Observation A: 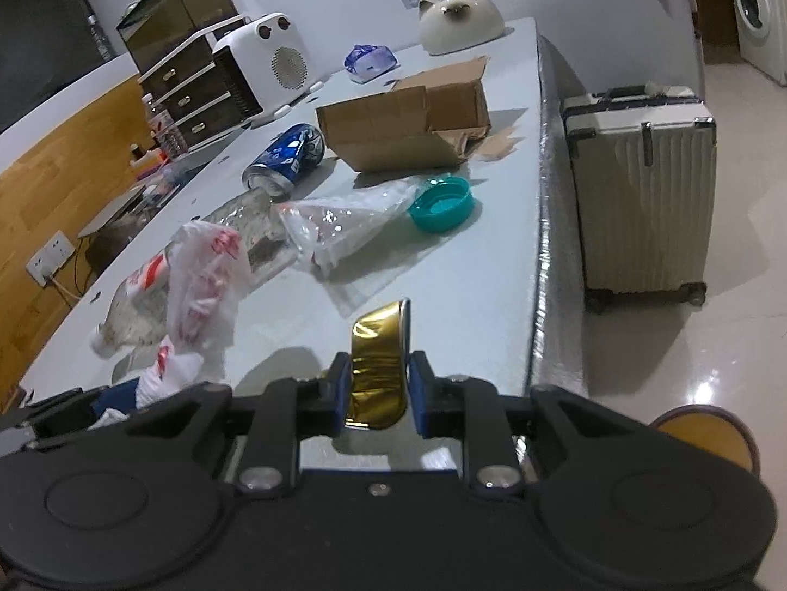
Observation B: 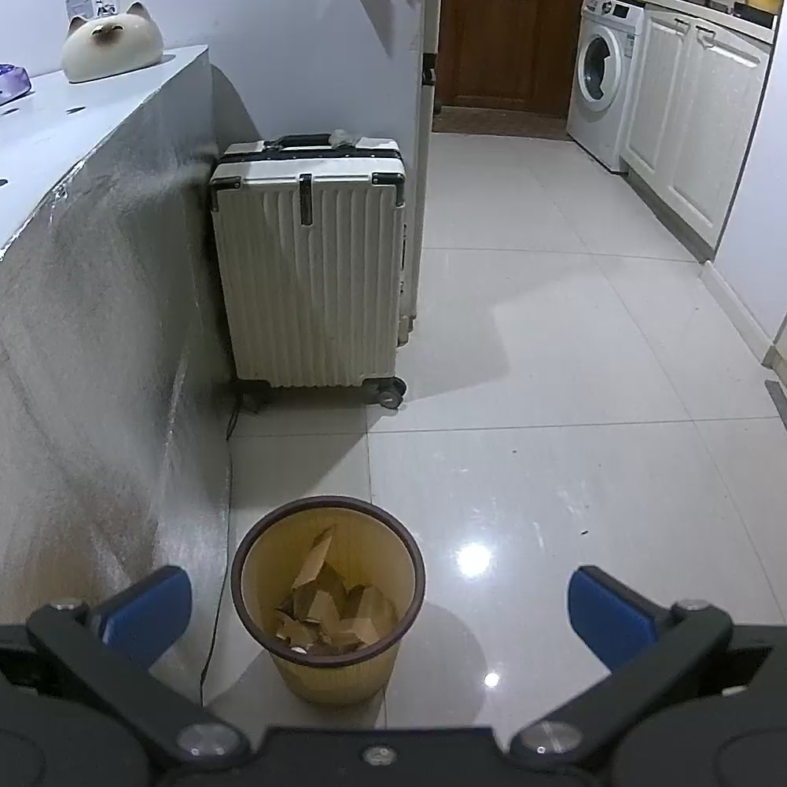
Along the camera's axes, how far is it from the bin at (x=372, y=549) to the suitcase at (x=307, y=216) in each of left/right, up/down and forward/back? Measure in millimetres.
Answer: 116 millimetres left, 533 millimetres up, 140 millimetres forward
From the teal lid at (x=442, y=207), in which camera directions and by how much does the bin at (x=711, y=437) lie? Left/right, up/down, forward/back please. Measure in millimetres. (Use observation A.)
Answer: 519 millimetres right, 342 millimetres down, 184 millimetres forward
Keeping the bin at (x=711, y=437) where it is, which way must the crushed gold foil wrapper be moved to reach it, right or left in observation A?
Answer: Right
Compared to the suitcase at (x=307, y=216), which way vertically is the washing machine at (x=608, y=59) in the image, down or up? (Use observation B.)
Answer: Up
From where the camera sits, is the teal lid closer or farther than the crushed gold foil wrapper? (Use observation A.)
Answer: Farther
